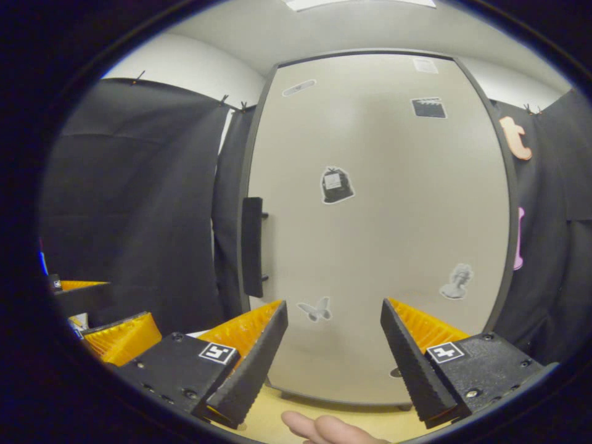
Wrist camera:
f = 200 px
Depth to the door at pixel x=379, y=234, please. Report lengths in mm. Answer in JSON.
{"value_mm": 217}
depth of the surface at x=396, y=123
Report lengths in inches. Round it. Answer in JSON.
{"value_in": 8}
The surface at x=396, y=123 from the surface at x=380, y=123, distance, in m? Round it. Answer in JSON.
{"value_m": 0.02}
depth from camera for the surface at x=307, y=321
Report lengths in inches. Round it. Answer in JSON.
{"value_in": 10}
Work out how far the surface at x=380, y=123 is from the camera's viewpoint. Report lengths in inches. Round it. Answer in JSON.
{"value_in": 9}
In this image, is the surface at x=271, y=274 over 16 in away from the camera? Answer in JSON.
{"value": false}
